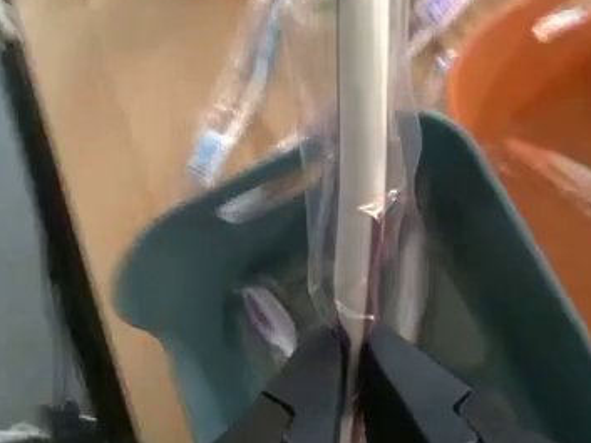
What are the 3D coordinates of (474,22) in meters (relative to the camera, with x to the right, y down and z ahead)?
(0.092, -0.102, 0.282)

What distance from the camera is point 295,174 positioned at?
0.21 metres

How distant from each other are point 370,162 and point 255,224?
0.441 feet

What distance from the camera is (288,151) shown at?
0.677ft

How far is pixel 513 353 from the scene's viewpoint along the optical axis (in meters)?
0.21

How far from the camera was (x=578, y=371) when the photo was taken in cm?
16.3

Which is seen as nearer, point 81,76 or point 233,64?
point 233,64

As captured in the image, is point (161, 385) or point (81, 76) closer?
point (161, 385)

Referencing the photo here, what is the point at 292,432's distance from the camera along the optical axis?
0.06m

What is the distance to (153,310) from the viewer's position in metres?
0.21

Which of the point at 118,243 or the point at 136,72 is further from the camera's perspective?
the point at 136,72

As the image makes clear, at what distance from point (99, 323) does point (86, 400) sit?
40 mm

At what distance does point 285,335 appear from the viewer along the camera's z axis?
241 millimetres

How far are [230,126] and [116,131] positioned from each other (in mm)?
73

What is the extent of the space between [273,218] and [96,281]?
0.13 m

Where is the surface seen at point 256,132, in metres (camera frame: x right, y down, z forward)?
(-0.021, -0.048, 0.297)

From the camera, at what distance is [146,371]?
0.901 ft
